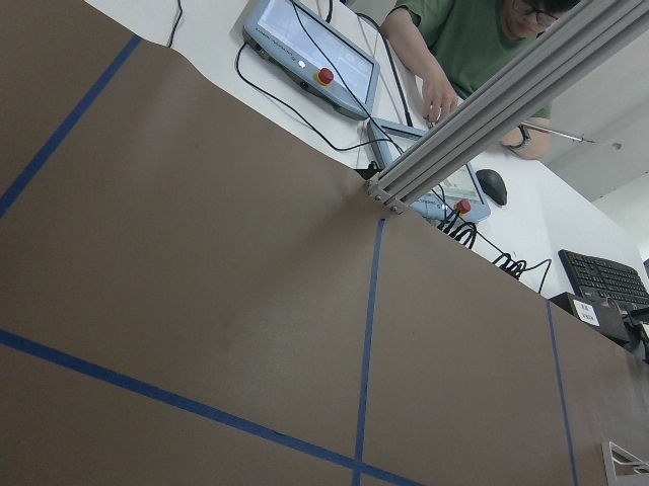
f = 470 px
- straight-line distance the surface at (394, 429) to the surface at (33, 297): 15.3in
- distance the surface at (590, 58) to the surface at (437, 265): 13.4in
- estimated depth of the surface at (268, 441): 17.3in
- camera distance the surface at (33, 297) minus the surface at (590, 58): -4.6in
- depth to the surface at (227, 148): 22.9in
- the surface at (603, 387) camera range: 33.5in
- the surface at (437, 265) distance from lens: 28.5in
